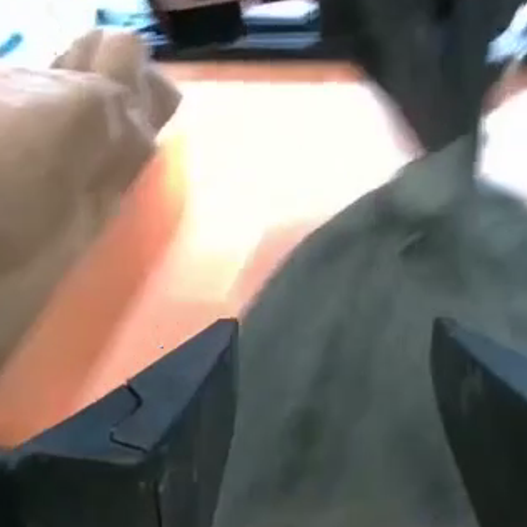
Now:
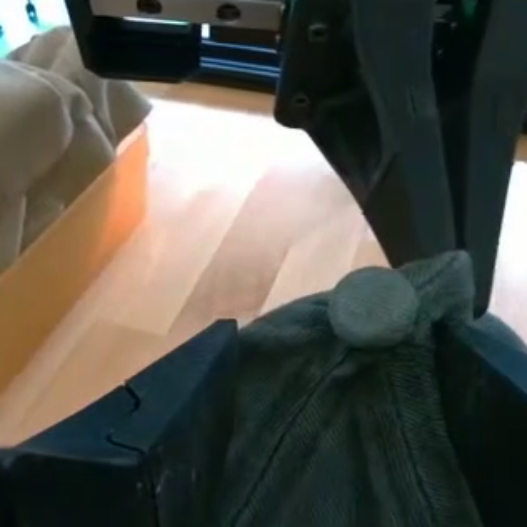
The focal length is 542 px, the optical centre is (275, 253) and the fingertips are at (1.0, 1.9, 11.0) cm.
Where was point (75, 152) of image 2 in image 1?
[124, 146]
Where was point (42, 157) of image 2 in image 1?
[97, 155]
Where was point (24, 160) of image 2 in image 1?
[82, 160]
